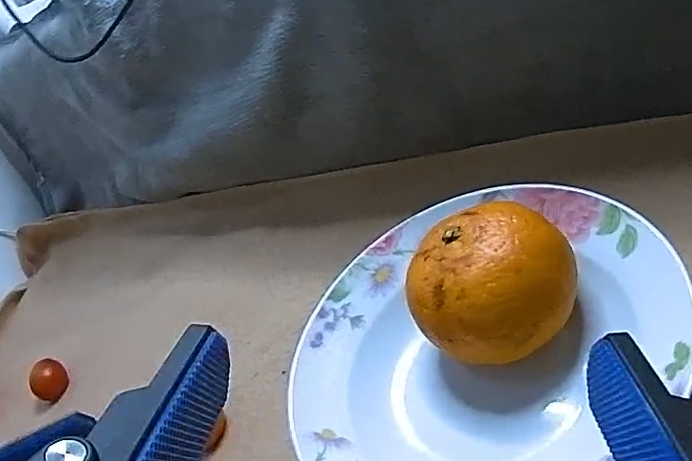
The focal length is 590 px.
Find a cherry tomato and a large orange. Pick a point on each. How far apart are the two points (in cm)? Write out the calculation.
Cherry tomato: at (48, 375), depth ≈ 36.1 cm
Large orange: at (491, 286), depth ≈ 22.0 cm
Offset across the image ≈ 31.5 cm
Depth offset = 36.1 - 22.0 = 14.1 cm
Straight-line distance = √(offset across the image² + depth offset²) = √(31.5² + 14.1²) = 34.5 cm
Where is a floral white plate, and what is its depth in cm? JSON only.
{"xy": [444, 457], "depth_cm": 22.8}
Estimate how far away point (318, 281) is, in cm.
34.1
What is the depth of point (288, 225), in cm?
39.2
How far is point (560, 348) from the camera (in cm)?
24.4
